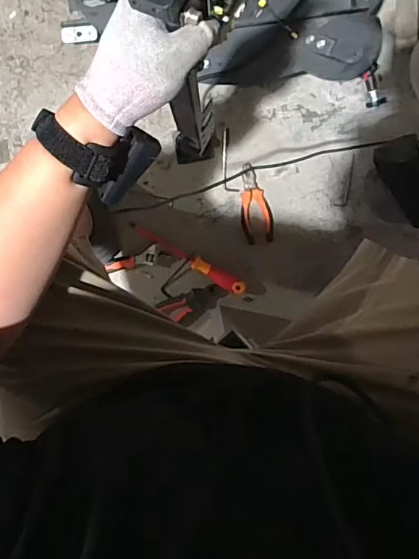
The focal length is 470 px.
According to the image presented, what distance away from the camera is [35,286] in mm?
368

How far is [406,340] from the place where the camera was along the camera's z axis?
0.518 metres

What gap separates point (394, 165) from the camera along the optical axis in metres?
0.373

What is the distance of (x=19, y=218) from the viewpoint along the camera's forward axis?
13.07 inches

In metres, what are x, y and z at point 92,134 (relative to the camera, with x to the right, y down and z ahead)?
(-0.090, -0.112, 0.331)

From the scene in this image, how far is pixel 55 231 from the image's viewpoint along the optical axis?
1.163 feet

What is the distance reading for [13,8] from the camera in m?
0.823

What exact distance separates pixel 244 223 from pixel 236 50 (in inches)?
13.11

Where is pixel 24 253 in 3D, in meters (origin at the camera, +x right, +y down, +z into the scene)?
(-0.146, -0.022, 0.345)

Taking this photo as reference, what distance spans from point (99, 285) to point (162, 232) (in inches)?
18.64

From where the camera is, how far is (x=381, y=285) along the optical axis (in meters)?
0.569

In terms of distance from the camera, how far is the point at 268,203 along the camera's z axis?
0.930 metres

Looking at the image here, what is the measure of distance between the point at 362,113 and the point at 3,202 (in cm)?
76.5

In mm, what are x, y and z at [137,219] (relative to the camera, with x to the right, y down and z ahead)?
(-152, -128, 921)

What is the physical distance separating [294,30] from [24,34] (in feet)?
1.765

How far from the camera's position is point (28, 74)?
856 mm
